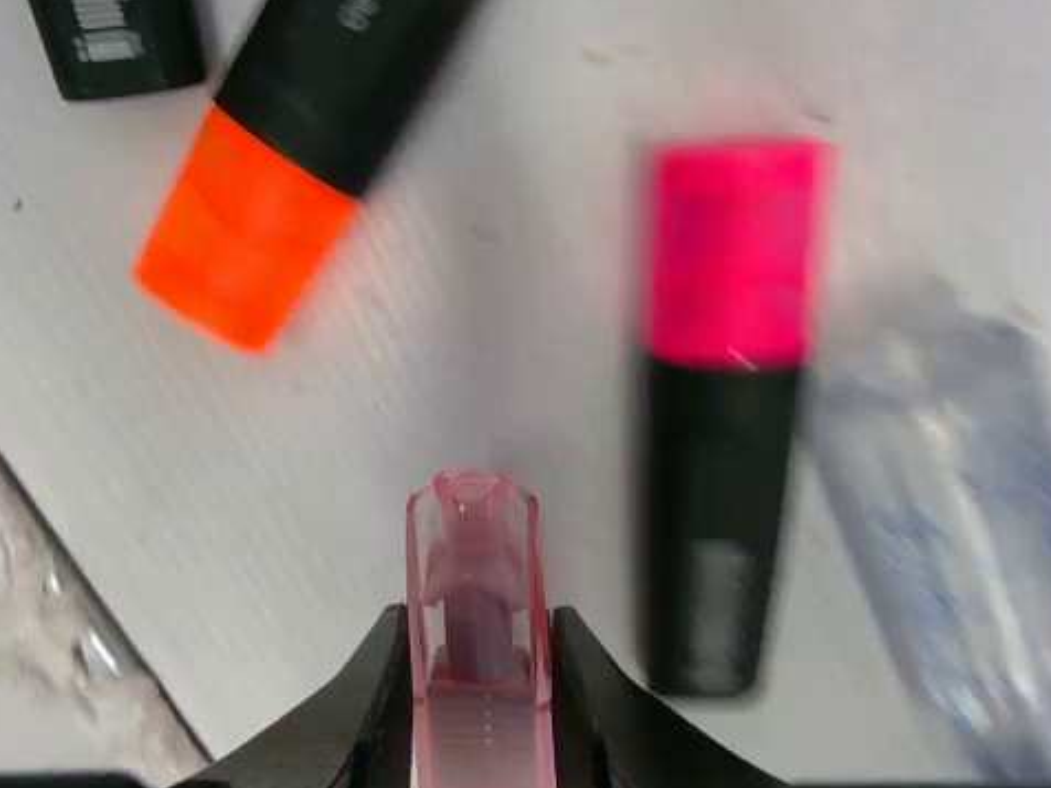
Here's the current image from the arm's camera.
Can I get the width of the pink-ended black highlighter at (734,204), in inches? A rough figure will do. 1
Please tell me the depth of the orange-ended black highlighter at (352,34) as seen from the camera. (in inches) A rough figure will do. 5
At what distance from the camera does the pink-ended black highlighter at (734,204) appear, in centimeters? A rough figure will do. 13
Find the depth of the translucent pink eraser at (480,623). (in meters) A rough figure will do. 0.13
